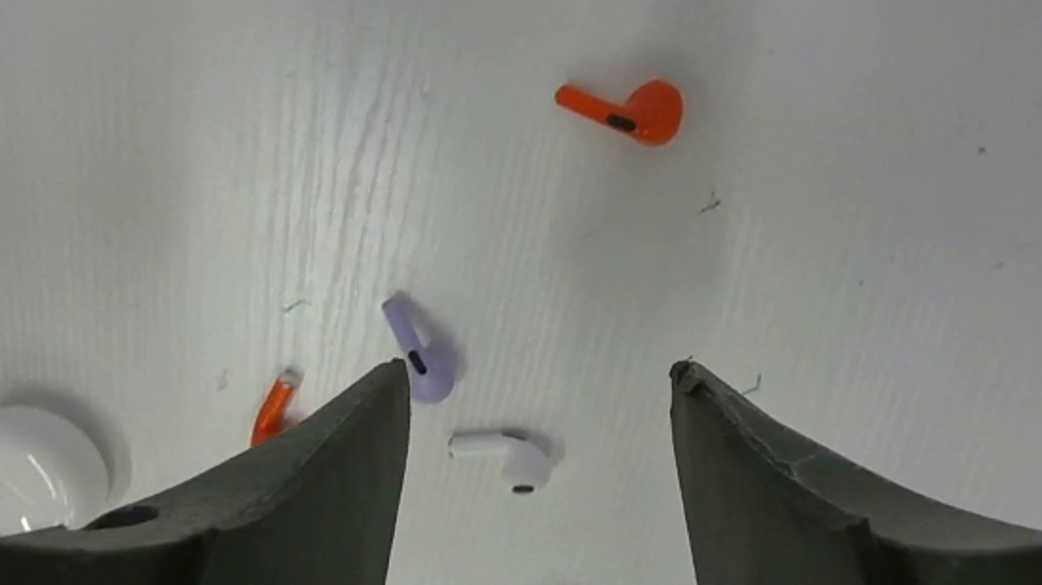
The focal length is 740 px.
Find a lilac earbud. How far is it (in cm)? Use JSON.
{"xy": [427, 358], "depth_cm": 21.8}
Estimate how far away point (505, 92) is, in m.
0.20
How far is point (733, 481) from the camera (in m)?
0.10
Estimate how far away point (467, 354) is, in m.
0.22
